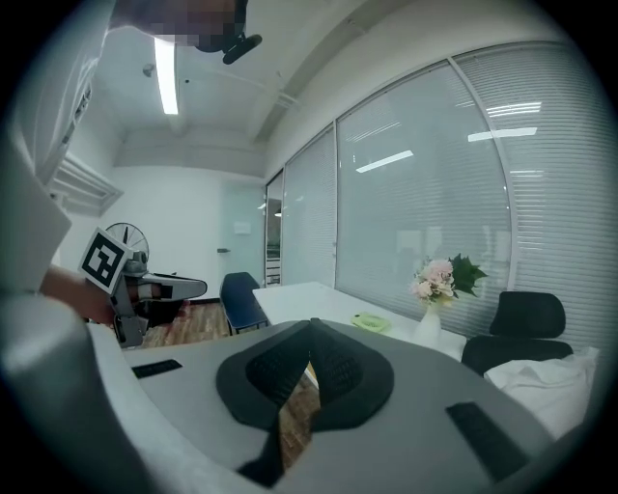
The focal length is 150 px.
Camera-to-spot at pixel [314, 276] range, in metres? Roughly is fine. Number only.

1.4

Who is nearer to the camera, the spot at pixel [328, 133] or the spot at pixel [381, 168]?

spot at pixel [381, 168]

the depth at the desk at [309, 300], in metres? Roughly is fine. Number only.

0.9

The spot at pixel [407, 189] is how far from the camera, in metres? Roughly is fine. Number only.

0.7

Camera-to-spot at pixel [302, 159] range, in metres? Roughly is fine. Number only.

1.7

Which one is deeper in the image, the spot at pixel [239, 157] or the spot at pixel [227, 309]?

spot at pixel [239, 157]

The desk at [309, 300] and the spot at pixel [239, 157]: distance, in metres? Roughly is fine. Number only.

3.1

